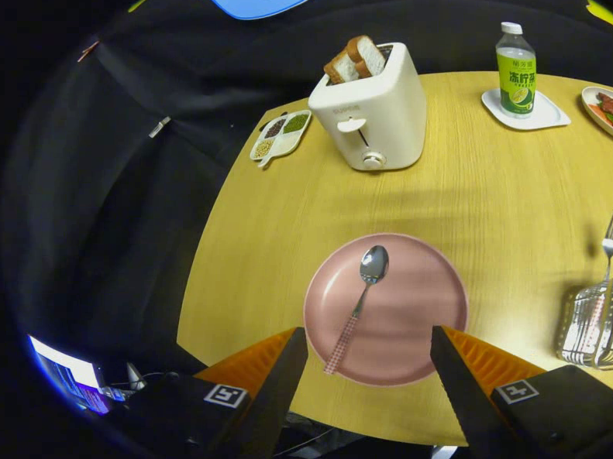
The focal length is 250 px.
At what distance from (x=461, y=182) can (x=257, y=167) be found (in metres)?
0.468

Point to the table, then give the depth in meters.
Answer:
(511, 187), 0.251 meters

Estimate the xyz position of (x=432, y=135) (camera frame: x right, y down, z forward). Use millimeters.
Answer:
(205, -188, 367)

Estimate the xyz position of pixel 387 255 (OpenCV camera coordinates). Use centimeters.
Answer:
(10.0, 3.7, 30.6)

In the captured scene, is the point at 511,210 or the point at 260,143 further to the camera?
the point at 260,143

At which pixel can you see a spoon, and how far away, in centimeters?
[357, 304], 29.5 centimeters

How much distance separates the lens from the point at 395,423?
0.205 metres

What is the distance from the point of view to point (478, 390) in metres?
0.061

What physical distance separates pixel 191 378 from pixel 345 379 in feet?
0.854

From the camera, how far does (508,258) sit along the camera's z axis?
0.726 feet

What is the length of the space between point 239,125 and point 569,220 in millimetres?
1021

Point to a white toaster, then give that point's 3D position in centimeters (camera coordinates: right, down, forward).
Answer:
(372, 113), at (7.2, -16.4, 27.3)

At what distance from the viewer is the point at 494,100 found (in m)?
0.312

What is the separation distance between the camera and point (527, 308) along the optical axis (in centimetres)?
18.3

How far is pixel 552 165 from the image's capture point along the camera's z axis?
22.0 cm

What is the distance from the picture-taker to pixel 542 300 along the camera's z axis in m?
0.175

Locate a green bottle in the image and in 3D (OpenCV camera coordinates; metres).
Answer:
(514, 70), at (0.263, -0.268, 0.190)

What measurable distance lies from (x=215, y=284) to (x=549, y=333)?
55.5cm

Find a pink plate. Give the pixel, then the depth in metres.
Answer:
[410, 309], 0.260 metres

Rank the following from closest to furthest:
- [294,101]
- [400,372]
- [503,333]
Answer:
[503,333] → [400,372] → [294,101]

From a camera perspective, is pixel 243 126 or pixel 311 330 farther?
pixel 243 126

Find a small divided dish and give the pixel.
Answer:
(280, 135)

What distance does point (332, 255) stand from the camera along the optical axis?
33.1 centimetres
